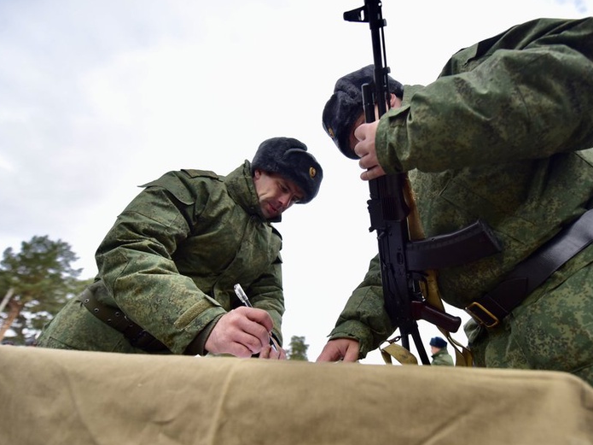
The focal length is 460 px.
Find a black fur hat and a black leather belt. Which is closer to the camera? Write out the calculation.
Black fur hat: pixel (350, 106), depth: about 126.6 cm
Black leather belt: pixel (547, 261), depth: about 86.0 cm
Comparison: 86.0 < 126.6
Answer: black leather belt
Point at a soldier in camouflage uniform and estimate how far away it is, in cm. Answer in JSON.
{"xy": [194, 263], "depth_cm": 142.9}
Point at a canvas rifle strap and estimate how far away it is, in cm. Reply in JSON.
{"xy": [431, 280], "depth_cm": 107.5}
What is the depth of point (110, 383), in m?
0.51
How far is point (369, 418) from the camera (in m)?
0.44
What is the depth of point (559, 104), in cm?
79.7
